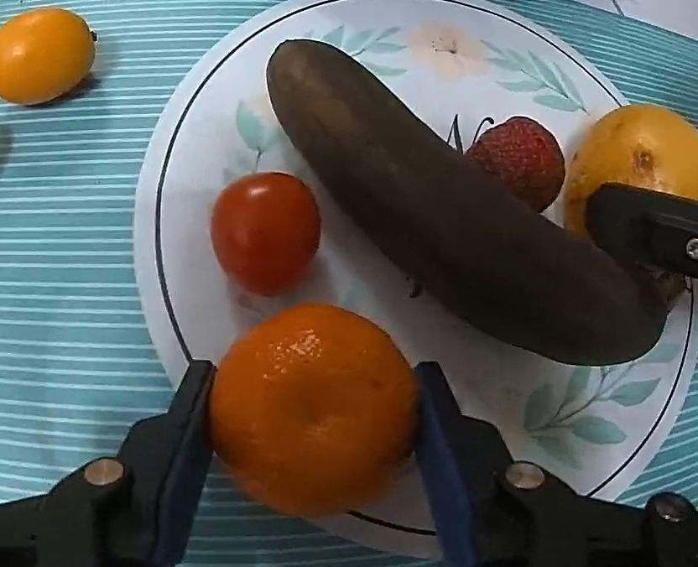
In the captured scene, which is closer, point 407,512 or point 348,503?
point 348,503

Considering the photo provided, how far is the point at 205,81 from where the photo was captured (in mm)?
154

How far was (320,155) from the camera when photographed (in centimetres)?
12.9

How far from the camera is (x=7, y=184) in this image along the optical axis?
0.130 metres

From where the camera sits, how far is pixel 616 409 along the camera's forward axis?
14.7 cm

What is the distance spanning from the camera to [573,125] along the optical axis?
179 mm

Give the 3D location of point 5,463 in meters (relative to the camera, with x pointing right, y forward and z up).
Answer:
(-0.089, 0.109, -0.050)

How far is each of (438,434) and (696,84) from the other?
0.795 feet

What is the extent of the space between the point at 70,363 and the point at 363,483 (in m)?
0.082

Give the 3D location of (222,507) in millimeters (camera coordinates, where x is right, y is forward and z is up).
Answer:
(-31, 119, -57)

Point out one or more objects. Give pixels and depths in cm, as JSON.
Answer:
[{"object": "mandarin", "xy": [315, 408], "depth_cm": 9.6}, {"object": "white plate", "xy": [176, 148], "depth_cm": 14.5}]

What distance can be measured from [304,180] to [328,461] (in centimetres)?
8.5

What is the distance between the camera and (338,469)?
3.73 inches

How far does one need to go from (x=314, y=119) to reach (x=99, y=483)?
3.88 inches

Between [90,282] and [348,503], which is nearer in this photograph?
[348,503]

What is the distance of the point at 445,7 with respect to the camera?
185 mm

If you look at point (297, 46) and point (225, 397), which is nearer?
point (225, 397)

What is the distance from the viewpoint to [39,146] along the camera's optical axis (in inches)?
5.37
